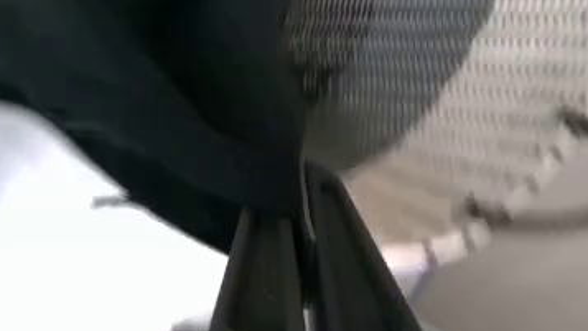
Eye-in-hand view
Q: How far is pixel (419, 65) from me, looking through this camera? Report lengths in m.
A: 0.598 m
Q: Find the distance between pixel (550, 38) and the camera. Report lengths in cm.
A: 52.7 cm
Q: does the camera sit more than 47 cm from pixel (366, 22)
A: yes
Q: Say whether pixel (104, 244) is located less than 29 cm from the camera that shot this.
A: no
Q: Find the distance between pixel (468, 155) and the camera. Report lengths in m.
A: 0.467 m
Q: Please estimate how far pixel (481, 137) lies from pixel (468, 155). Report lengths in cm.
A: 2.6 cm
